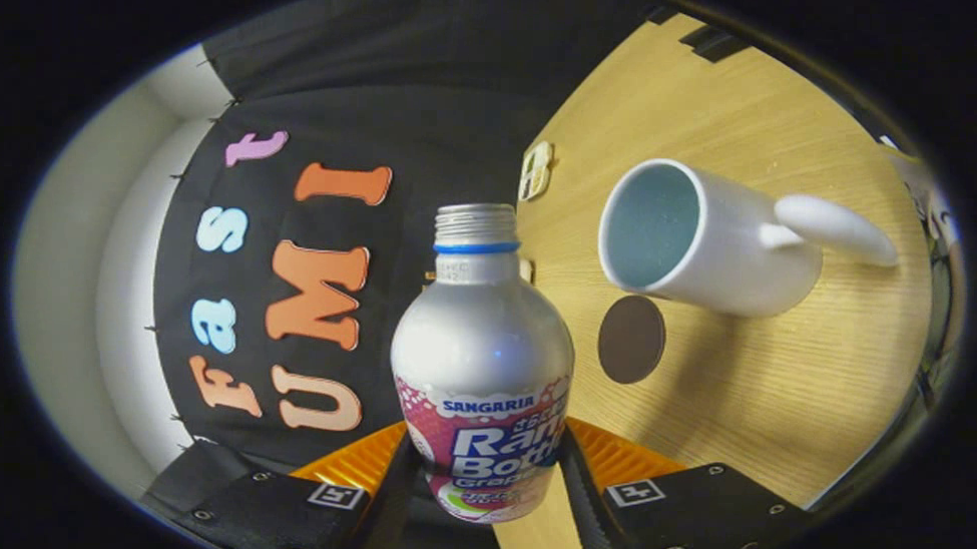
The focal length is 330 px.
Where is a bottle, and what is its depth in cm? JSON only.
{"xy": [480, 356], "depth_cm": 8.7}
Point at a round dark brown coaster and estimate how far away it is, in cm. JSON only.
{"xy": [631, 336], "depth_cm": 22.6}
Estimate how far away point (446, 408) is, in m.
0.09
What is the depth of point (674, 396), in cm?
17.0
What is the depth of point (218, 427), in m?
0.79
